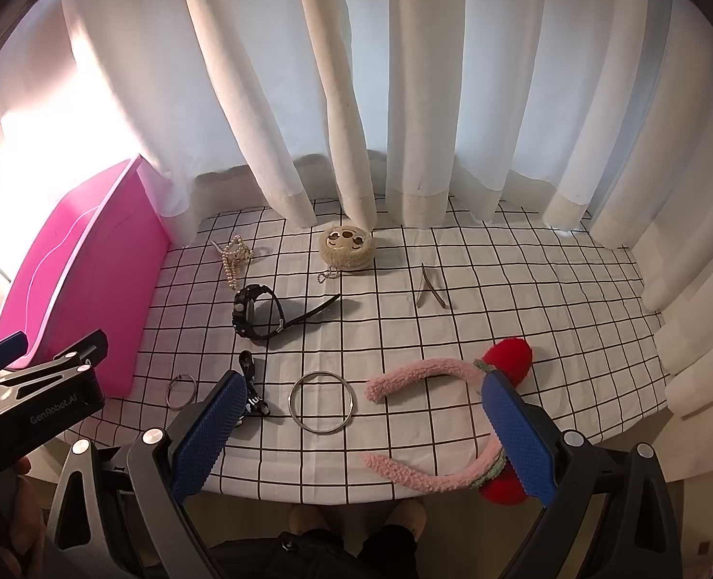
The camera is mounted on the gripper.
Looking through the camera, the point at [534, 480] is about 0.060 meters away.
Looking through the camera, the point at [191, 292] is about 0.401 meters away.
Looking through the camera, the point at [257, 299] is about 0.387 meters away.
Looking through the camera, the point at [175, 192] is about 0.381 meters away.
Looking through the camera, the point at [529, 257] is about 0.404 meters away.
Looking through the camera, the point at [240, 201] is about 0.488 meters away.
